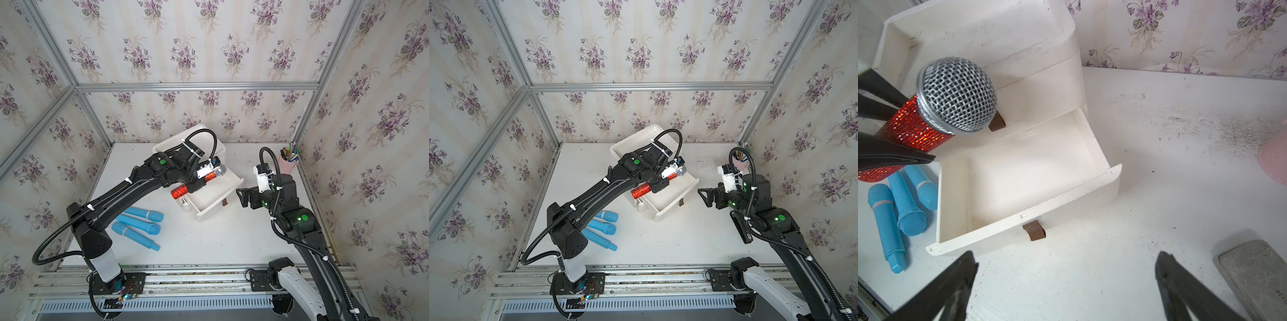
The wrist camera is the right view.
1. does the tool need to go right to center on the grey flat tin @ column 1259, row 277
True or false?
True
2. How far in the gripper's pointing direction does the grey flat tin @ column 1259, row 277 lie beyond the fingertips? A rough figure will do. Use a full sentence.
The grey flat tin @ column 1259, row 277 lies ahead of the gripper tips, along the gripper axis, by 9 centimeters.
